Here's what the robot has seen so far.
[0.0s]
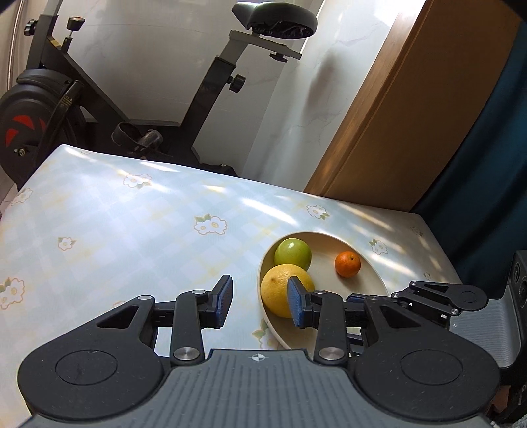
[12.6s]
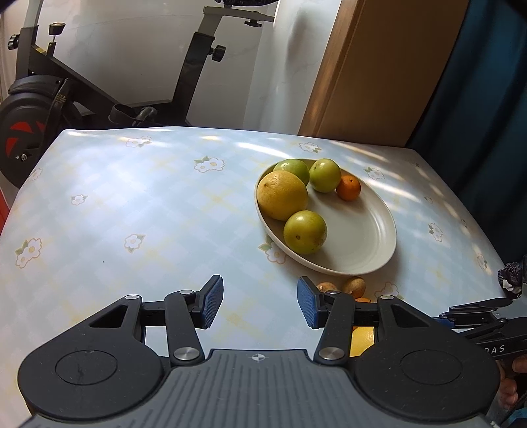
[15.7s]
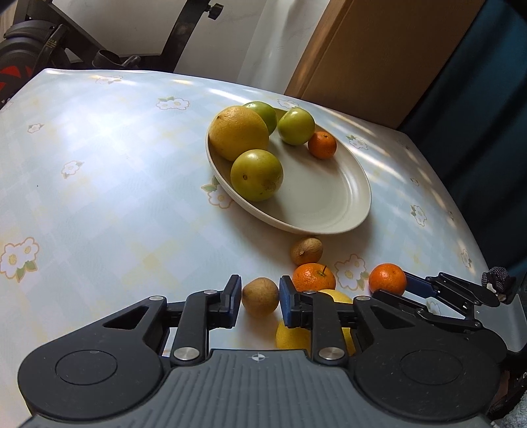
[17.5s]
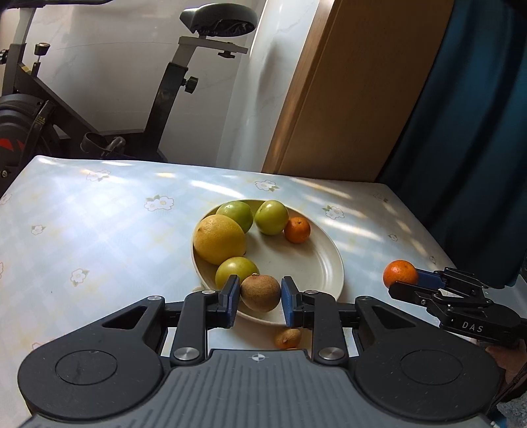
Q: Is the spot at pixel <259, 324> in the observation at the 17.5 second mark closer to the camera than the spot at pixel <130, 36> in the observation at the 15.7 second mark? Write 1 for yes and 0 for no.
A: 1
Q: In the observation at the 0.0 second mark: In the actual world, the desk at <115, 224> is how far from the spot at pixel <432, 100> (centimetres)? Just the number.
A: 58.8
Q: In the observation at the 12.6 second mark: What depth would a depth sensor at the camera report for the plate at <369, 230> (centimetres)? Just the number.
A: 32.0
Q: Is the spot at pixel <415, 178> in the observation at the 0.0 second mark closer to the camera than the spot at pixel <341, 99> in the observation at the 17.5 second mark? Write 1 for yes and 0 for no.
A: 0
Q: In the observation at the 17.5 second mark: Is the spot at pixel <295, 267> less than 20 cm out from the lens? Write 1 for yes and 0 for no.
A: 0
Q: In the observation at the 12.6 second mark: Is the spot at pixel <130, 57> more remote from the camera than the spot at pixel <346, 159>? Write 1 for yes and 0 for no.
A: 1
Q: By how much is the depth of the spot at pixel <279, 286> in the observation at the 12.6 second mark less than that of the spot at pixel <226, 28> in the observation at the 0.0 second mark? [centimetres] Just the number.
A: 42.3
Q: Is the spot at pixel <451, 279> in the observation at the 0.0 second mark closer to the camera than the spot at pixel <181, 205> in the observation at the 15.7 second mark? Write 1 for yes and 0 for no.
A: 0
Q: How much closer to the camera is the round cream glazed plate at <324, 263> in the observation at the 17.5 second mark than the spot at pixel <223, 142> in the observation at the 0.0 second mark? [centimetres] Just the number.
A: 68.7
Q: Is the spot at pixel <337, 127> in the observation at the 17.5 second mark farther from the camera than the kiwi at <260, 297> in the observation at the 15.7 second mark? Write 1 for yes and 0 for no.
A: 1
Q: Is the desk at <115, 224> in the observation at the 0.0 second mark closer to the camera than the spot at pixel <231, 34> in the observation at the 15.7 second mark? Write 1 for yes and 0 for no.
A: 1
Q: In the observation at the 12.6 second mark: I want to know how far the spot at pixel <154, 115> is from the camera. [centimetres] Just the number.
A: 51.1
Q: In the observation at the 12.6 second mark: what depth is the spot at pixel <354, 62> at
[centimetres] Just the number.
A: 38.7
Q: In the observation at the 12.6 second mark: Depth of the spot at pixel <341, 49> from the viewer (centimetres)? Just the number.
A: 36.8
